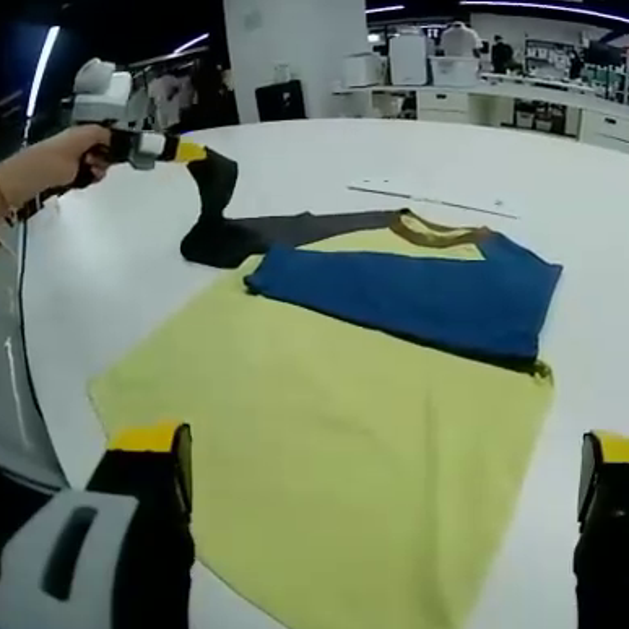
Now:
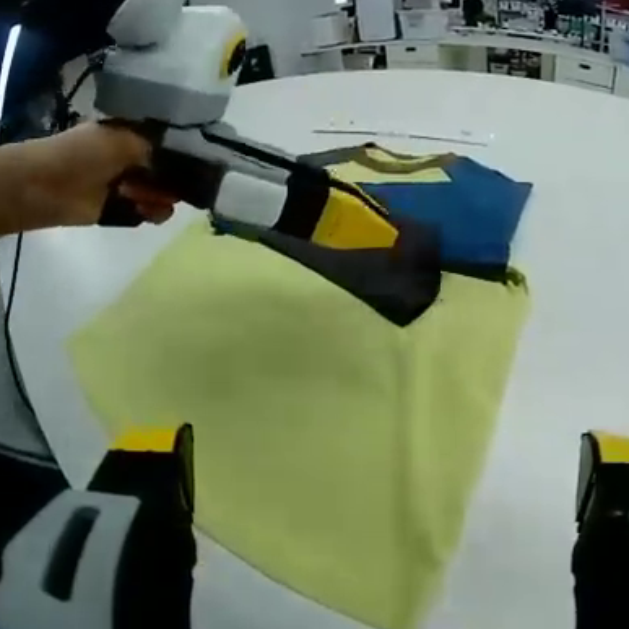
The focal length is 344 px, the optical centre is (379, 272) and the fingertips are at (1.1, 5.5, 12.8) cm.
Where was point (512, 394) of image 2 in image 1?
[530, 481]
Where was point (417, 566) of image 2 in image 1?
[432, 627]
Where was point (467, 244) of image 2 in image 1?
[497, 331]
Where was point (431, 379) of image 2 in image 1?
[455, 465]
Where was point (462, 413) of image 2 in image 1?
[482, 499]
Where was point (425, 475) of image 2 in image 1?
[443, 548]
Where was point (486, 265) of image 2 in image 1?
[515, 357]
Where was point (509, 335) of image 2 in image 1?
[532, 428]
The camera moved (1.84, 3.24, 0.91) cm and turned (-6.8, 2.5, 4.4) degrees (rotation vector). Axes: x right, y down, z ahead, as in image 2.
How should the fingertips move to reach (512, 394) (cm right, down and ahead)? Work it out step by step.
Same point in image 1: (530, 481)
Lens distortion: too large to triangulate
Estimated depth ≈ 17.7 cm
Right of the camera ≈ 7.6 cm
Down from the camera ≈ 7.0 cm
From the fingertips = (right, down, depth) - fingertips = (7.6, 7.0, 17.7) - (1.1, 5.5, 12.8) = (6.5, 1.5, 4.9) cm
Would the fingertips close on that exact spot? no
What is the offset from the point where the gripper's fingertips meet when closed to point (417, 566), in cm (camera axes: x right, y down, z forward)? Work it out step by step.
Same point in image 1: (432, 627)
Lens distortion: too large to triangulate
Estimated depth ≈ 11.3 cm
Right of the camera ≈ 1.7 cm
Down from the camera ≈ 13.5 cm
From the fingertips = (right, down, depth) - fingertips = (1.7, 13.5, 11.3) - (1.1, 5.5, 12.8) = (0.6, 8.0, -1.5) cm
Would the fingertips close on that exact spot? no
